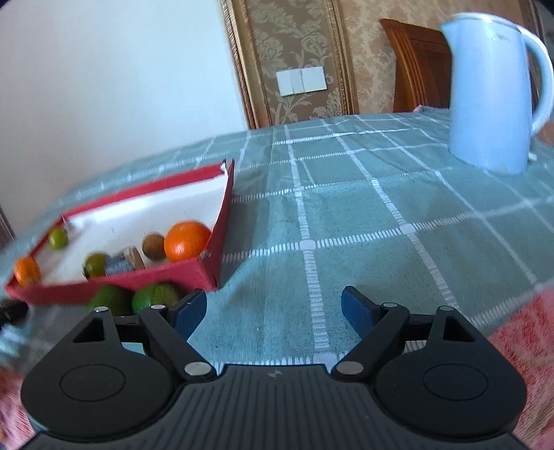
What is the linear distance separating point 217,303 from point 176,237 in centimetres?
6.5

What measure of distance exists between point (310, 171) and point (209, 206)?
0.458 feet

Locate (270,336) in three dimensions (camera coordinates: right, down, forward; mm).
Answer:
(-3, 64, 149)

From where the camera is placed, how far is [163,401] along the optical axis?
43 mm

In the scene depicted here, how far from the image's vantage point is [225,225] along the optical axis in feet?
0.797

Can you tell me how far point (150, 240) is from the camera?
22.6 cm

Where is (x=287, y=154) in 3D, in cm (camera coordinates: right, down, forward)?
(2.2, -12.5, 41.0)

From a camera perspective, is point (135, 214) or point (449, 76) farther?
point (449, 76)

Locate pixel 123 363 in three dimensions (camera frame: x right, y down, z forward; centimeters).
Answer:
(-3.9, 3.4, 5.2)

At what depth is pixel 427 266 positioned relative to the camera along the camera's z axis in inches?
6.57

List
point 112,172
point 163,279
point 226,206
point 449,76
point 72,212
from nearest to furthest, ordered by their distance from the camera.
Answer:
1. point 163,279
2. point 226,206
3. point 72,212
4. point 112,172
5. point 449,76

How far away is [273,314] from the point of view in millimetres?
163

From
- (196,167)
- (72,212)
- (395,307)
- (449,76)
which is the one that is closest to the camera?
(395,307)

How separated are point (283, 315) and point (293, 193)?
0.544ft

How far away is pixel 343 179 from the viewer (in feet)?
0.995

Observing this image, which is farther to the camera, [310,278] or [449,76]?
[449,76]

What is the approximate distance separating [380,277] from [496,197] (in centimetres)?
19.7

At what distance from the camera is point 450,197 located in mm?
231

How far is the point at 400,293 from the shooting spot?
0.155 metres

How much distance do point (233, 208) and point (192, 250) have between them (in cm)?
10.5

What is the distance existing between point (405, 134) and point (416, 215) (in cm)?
28.3

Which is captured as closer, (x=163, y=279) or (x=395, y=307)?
(x=395, y=307)

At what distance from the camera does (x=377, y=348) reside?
6.4cm
